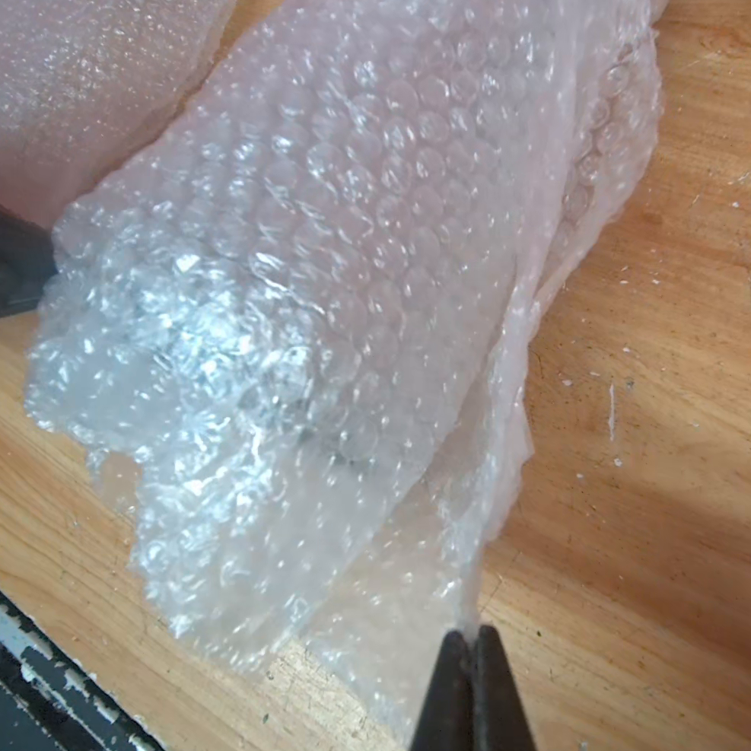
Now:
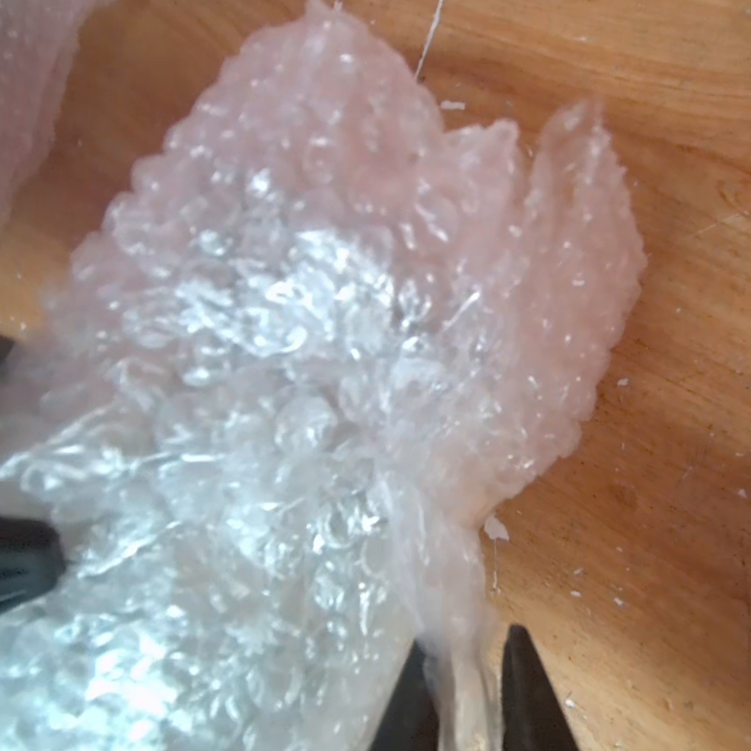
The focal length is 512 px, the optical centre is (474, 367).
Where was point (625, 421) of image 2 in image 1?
[650, 176]
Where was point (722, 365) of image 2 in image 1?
[713, 135]
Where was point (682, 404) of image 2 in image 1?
[688, 160]
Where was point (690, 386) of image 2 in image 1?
[693, 150]
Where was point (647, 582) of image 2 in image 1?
[675, 267]
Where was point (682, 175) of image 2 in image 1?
[674, 37]
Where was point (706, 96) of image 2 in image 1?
out of view
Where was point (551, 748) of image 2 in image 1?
on the gripper
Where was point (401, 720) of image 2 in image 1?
on the gripper
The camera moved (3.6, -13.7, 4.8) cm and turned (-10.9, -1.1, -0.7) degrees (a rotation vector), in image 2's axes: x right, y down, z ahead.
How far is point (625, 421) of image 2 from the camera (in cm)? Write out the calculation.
Match in image 1: (650, 176)
Lens distortion: small, but non-square pixels can throw off triangulation
Depth ~ 16.1 cm
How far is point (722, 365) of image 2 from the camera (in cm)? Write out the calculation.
Match in image 1: (713, 135)
Lens distortion: small, but non-square pixels can throw off triangulation
Depth ~ 15.7 cm
